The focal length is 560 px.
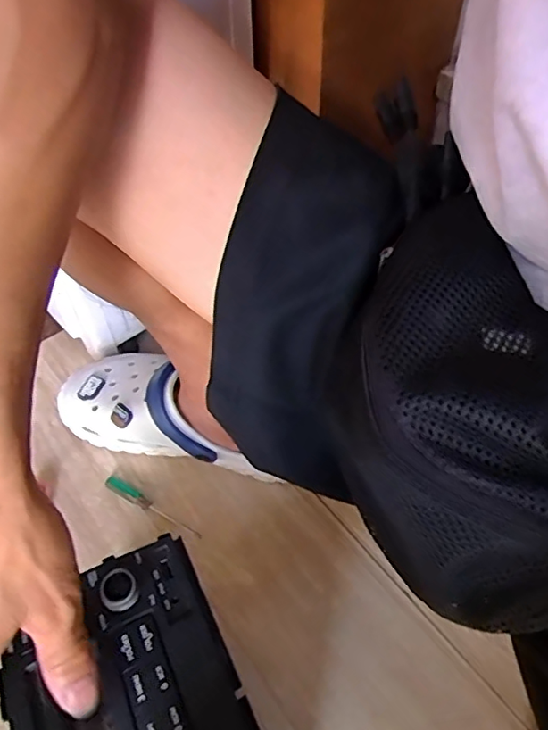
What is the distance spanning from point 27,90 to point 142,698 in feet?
0.980

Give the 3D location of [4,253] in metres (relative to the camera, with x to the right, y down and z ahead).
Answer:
(-0.112, -0.046, 0.232)

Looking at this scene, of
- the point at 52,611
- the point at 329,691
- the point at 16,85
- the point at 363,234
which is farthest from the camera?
the point at 329,691

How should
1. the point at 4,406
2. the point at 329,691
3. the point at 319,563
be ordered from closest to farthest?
1. the point at 4,406
2. the point at 329,691
3. the point at 319,563

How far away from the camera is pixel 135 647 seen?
316 mm

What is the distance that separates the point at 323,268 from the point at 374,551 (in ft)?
1.054

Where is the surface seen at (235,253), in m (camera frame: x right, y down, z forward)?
(-0.023, -0.065, 0.326)

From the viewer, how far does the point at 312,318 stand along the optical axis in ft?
1.105

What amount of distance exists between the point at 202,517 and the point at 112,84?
42.0 centimetres

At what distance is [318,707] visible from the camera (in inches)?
18.10

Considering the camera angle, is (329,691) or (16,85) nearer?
(16,85)

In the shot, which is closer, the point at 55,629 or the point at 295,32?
the point at 55,629

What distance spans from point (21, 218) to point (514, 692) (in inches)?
19.97

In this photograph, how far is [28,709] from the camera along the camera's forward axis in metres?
0.311

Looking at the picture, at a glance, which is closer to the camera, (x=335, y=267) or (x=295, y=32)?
(x=335, y=267)

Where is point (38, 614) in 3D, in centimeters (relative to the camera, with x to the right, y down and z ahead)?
(-11.0, 11.7, 26.2)

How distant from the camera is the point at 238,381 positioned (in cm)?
39.2

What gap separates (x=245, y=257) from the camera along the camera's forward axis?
327 mm

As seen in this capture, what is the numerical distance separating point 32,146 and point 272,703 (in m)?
0.443

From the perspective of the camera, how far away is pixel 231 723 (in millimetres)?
296

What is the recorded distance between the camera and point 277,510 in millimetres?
567

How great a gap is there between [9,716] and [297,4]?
0.561 metres

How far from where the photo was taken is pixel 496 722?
0.447 m
